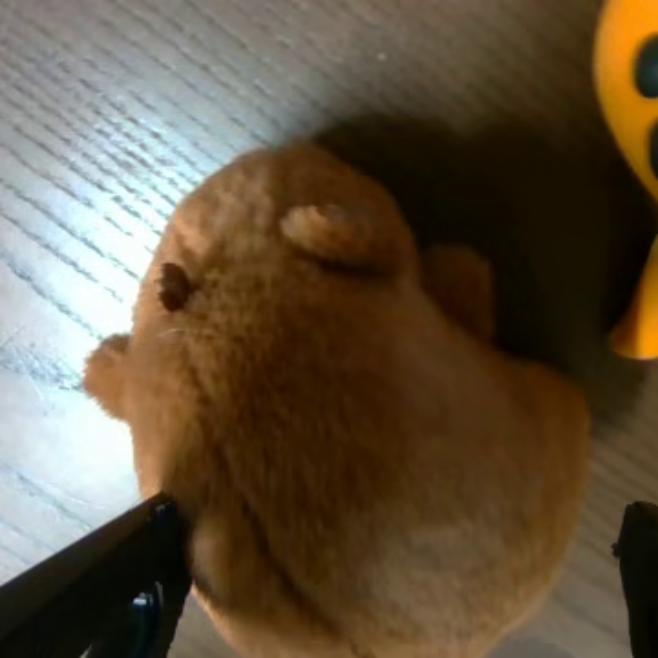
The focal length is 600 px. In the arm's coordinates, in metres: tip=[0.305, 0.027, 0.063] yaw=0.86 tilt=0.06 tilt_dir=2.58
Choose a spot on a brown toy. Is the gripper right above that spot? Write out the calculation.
Brown toy: at (362, 448)
Spot straight below the gripper: (403, 535)
Offset right in the image ~ -0.007 m
Offset up in the image ~ 0.014 m
Image right, in the arm's axes = (cos(yaw), sin(yaw)) = (cos(0.86), sin(0.86)) = (0.652, 0.758)
Image up, in the arm's axes = (-sin(yaw), cos(yaw)) = (-0.758, 0.652)
Move = offset right * image right + offset up * image up = -0.007 * (0.652, 0.758) + 0.014 * (-0.758, 0.652) = (-0.015, 0.004) m
New position = tip + move = (0.305, 0.027) + (-0.015, 0.004) = (0.290, 0.031) m
Length of the move = sqrt((-0.015)**2 + 0.004**2) = 0.016 m
Lined up (within 0.02 m)? 0.016 < 0.02, so yes
